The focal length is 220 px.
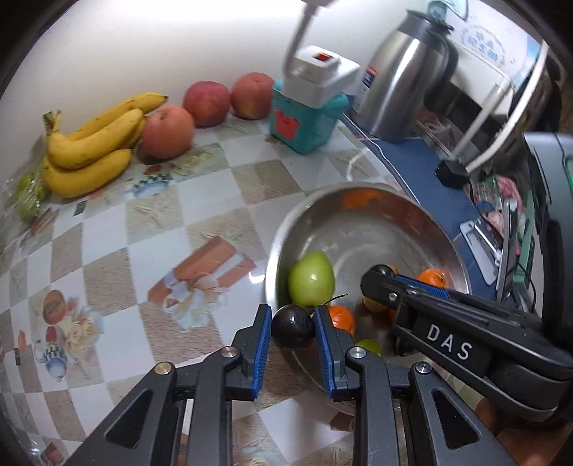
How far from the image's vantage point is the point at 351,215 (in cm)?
23.6

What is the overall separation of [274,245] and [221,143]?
0.605ft

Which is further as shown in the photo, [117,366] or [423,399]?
[117,366]

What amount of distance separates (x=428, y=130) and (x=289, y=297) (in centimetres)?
54.6

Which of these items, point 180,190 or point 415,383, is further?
point 180,190

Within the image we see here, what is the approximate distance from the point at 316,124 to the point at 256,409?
12.03 inches

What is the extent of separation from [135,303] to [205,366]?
0.150 meters

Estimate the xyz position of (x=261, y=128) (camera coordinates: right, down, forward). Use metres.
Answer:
(-0.043, -0.186, 0.293)

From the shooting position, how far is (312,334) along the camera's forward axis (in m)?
0.118

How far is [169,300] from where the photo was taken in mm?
172

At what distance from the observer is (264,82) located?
0.844ft

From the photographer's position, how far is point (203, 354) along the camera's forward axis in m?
0.160

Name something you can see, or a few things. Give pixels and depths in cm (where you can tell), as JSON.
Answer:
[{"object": "white power strip", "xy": [322, 75], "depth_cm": 15.8}, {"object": "steel kettle", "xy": [404, 72]}, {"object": "teal box", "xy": [304, 119], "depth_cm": 22.7}, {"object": "dark plum", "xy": [292, 330], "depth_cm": 11.5}, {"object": "steel bowl", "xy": [404, 204], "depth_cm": 23.4}]

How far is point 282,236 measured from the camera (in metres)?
0.182

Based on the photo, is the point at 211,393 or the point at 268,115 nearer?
the point at 211,393

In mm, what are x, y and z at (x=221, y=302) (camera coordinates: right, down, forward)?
(-60, 44, 181)

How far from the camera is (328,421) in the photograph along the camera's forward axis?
0.150 metres

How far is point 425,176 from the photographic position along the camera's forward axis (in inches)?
12.73
